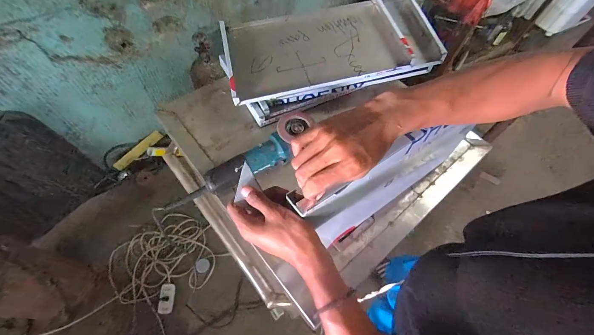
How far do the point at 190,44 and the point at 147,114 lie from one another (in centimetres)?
40.6

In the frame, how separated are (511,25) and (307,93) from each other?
6.446 feet

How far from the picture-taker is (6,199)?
3.654ft

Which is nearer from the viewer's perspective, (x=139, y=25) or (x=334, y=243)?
(x=334, y=243)

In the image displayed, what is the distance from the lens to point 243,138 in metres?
0.74

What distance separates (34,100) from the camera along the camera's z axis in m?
1.00

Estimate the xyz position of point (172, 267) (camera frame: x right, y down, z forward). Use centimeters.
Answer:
(-58.1, 46.6, 126.1)

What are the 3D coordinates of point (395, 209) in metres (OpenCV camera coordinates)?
(0.242, 0.101, 0.660)

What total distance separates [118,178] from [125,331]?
0.74 metres

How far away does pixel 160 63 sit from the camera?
3.879 feet

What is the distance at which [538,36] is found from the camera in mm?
2030

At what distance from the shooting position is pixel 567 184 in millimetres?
1372

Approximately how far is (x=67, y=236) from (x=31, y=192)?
0.28 meters

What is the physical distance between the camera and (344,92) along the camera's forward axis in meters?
0.80

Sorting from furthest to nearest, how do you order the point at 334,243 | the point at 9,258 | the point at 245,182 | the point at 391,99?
the point at 9,258 > the point at 334,243 > the point at 245,182 > the point at 391,99

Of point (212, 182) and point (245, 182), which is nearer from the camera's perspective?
point (245, 182)

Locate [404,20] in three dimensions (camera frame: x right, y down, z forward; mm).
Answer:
(336, -458, 842)

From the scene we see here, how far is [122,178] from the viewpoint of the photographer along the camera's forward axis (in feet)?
4.75

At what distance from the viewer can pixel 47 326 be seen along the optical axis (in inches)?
43.06

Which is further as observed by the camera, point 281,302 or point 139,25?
point 139,25

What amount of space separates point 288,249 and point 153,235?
1227 mm

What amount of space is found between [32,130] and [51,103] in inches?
5.68

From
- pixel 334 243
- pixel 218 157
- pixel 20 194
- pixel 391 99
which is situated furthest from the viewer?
pixel 20 194
